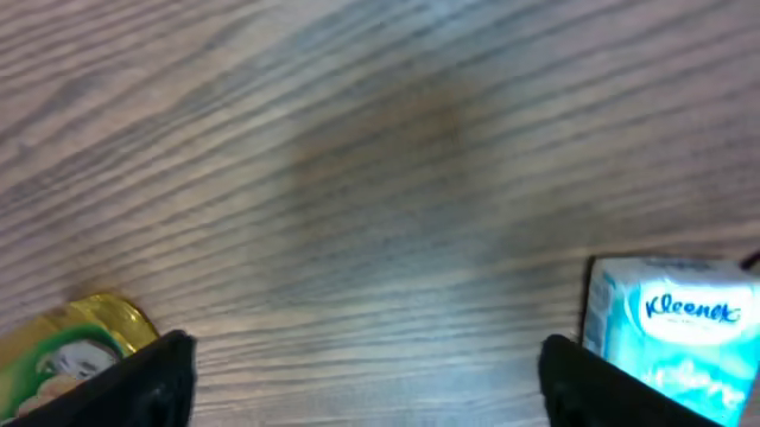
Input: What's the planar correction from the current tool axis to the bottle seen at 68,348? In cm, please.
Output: Go 12.6 centimeters left and 4.4 centimeters down.
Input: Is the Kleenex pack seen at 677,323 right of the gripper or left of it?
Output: Right, no doubt.
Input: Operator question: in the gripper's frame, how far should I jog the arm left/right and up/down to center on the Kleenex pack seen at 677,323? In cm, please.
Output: Move 10.8 centimeters right and 2.3 centimeters down.
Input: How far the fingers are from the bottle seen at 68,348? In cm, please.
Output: About 14.1 centimeters.
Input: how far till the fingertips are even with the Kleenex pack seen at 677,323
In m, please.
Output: 0.037 meters forward.
